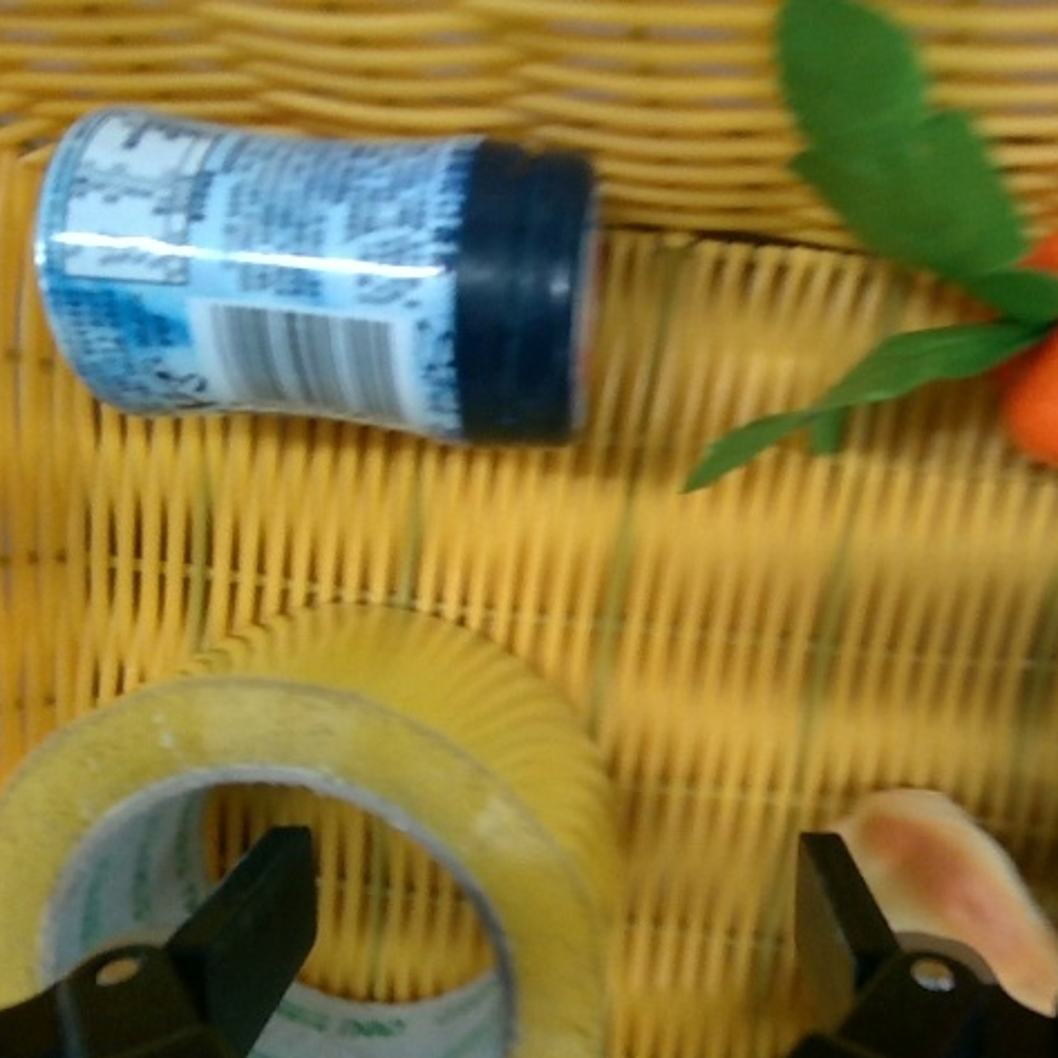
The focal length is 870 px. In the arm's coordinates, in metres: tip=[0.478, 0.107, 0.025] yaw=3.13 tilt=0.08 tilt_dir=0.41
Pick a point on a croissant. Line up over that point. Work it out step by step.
Croissant: pixel (953, 884)
Spot straight below the gripper: (563, 855)
Gap right in the picture: about 0.073 m
Gap up in the picture: about -0.004 m
Picture right, in the arm's axes = (cos(yaw), sin(yaw)) = (cos(3.13), sin(3.13)) = (-1.000, 0.012)
Picture up, in the arm's axes = (-sin(yaw), cos(yaw)) = (-0.012, -1.000)
Move = gap right * picture right + gap up * picture up = 0.073 * (-1.000, 0.012) + (-0.004) * (-0.012, -1.000) = (-0.073, 0.005) m
Target = tip + move = (0.478, 0.107) + (-0.073, 0.005) = (0.405, 0.112) m
Distance to move = sqrt((-0.073)^2 + 0.005^2) = 0.073 m
Lined up before the move (within 0.02 m)? 0.073 >= 0.02, so no
